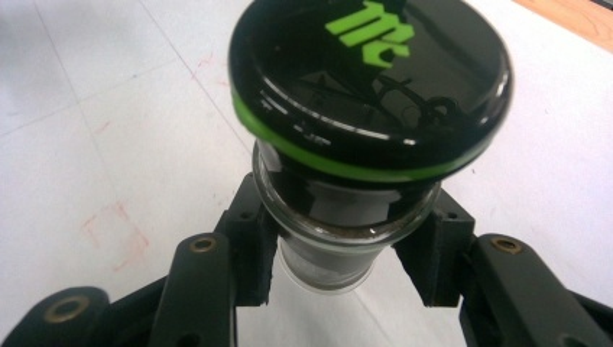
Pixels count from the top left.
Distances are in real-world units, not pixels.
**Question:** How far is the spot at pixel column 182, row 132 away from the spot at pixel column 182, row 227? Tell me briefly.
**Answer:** Estimated: 78 millimetres.

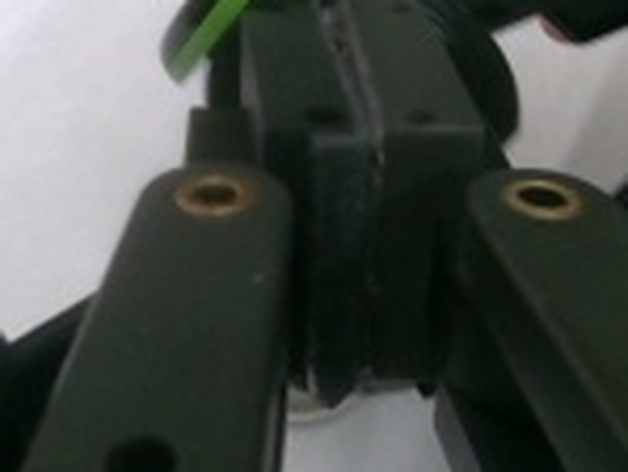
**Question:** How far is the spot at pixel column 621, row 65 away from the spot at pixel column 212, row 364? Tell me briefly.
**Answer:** Estimated: 223 millimetres.

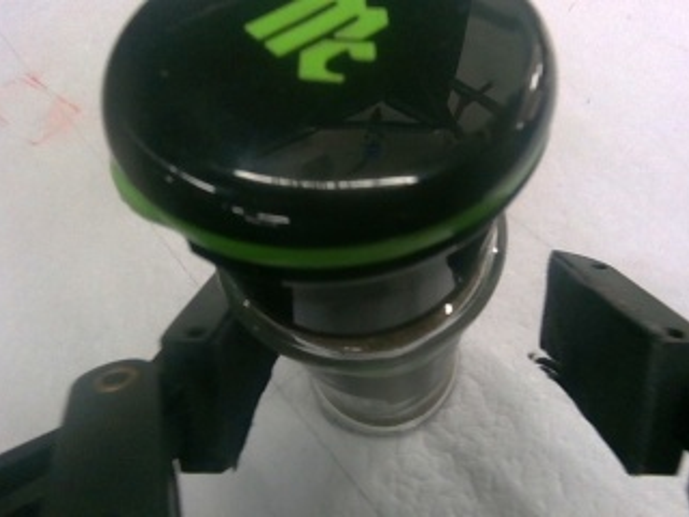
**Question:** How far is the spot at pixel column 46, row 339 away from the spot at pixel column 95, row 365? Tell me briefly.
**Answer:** Estimated: 21 millimetres.

